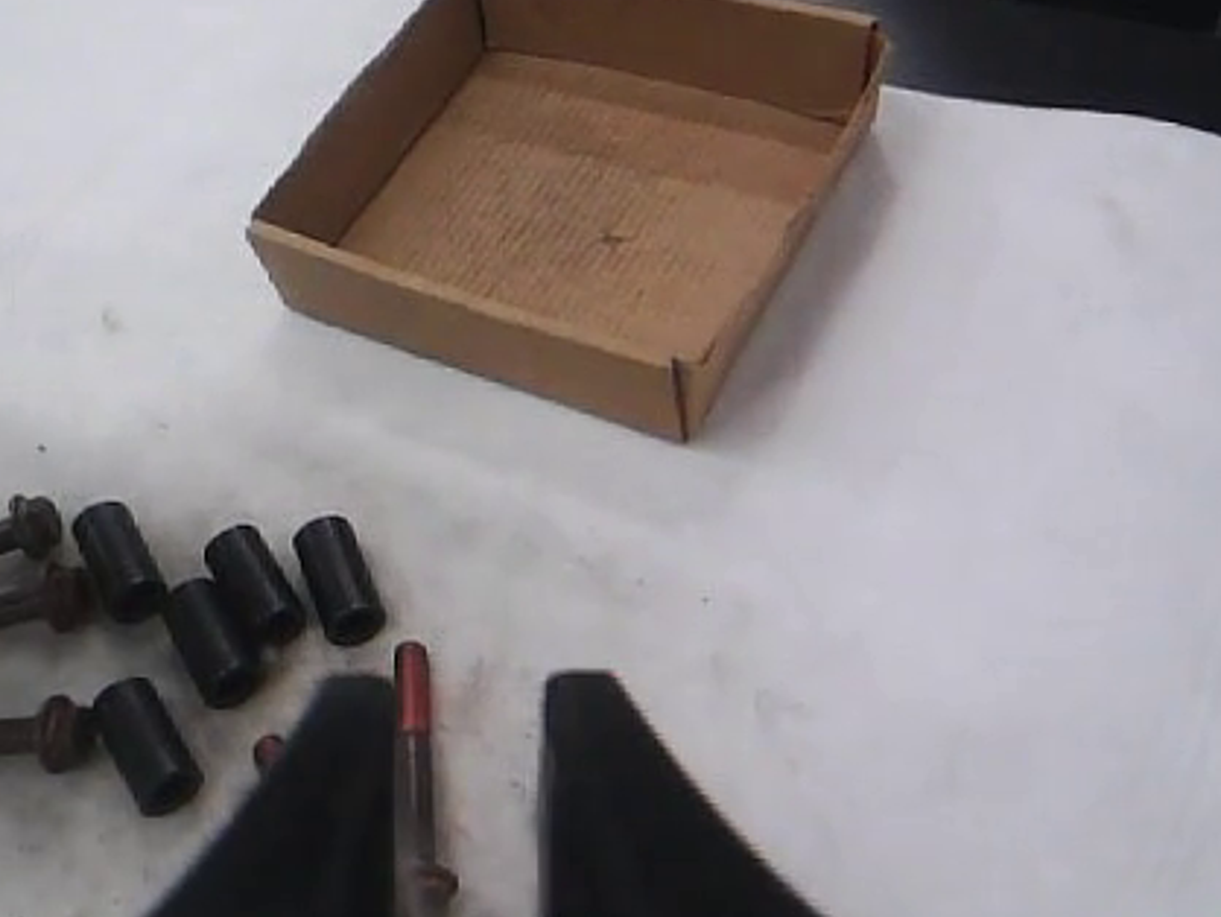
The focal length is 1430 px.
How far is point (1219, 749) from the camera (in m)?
0.341
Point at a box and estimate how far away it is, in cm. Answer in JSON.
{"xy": [562, 194], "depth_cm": 49.5}
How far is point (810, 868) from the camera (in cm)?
34.0
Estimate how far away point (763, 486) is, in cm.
40.8
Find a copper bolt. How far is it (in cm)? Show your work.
Pixel: (430, 880)
Endpoints: (402, 643), (437, 913)
Size in the image = √((437 − 402)² + (913 − 643)²) = 272 px
Real size ≈ 7.1 cm
Distance from the camera = focal length × real size / size in the image = 1430 × 7.1 / 272 = 37.3 cm
